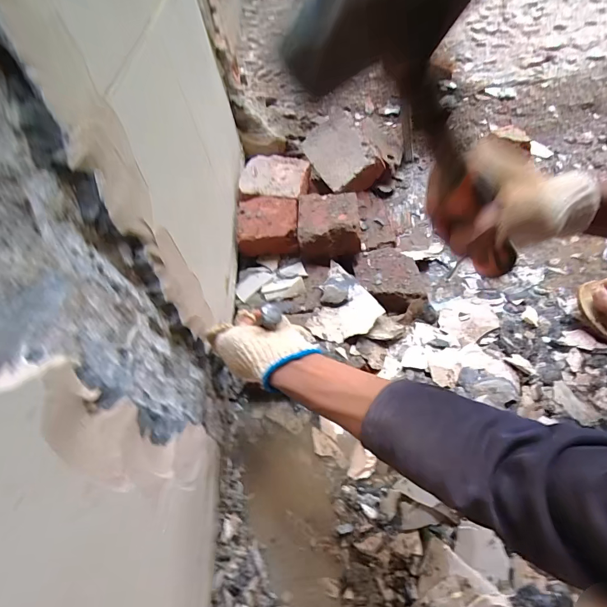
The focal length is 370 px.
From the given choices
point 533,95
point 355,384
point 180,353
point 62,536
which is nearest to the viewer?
point 62,536

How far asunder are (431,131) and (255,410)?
1.481ft

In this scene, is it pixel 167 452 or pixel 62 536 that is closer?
pixel 62 536

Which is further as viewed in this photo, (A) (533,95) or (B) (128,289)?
(A) (533,95)

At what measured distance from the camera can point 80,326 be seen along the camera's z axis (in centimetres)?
27.6

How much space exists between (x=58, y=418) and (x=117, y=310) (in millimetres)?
117

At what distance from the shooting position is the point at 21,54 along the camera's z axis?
24.0 centimetres

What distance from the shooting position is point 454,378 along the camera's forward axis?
499 millimetres

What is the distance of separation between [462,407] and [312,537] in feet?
0.906

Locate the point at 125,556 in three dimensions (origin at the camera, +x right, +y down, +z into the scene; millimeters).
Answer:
(-119, 172, 262)

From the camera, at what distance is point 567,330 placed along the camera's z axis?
522mm

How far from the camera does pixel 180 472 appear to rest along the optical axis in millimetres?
354

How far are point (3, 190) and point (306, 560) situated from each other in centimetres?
44.3

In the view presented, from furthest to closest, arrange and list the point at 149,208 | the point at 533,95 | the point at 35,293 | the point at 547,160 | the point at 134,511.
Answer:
the point at 533,95
the point at 547,160
the point at 149,208
the point at 134,511
the point at 35,293

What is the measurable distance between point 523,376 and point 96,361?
1.667 ft

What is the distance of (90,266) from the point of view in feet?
0.963

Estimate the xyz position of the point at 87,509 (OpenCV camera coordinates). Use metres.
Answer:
(-0.124, 0.120, 0.226)

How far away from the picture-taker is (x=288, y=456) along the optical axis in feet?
1.635

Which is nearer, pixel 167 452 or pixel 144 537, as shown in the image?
pixel 144 537

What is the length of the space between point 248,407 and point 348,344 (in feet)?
0.567

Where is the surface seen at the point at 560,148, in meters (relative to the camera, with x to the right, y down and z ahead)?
(0.573, -0.344, 0.766)

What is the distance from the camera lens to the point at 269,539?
44.0 centimetres

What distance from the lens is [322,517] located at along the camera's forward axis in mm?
444
